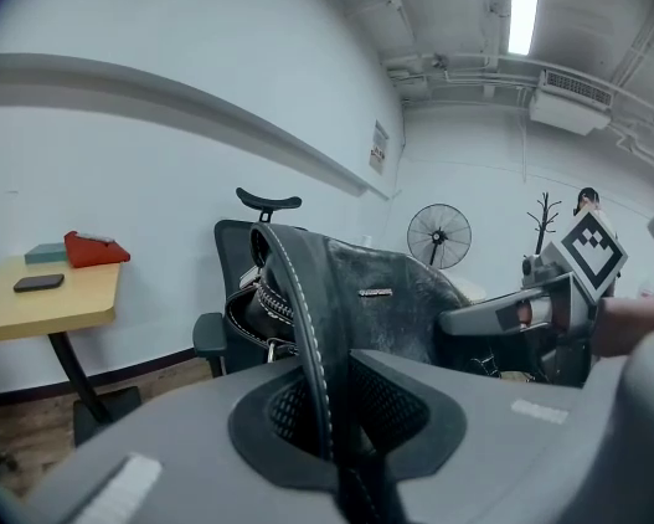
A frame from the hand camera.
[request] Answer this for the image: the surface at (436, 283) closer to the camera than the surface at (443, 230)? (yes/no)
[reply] yes
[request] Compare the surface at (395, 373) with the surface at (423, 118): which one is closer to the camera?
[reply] surface at (395, 373)
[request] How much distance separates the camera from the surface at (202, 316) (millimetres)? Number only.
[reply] 514
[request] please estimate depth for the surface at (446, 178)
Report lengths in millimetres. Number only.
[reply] 2022
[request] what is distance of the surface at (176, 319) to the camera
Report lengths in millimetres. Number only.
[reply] 869
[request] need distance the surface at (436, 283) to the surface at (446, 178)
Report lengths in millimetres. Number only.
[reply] 2566
